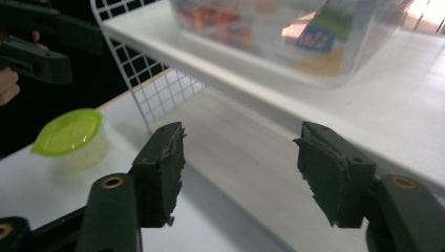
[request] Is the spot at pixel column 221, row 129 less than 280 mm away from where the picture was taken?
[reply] Nope.
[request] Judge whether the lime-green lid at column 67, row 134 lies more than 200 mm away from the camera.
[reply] Yep.
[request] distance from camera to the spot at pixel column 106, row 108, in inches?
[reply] Approx. 19.8 in.
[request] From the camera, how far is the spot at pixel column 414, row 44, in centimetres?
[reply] Approx. 17.9 cm.
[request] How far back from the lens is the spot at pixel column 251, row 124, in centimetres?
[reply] Approx. 39.6 cm.
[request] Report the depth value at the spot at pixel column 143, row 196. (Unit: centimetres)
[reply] Approx. 7.3 cm.
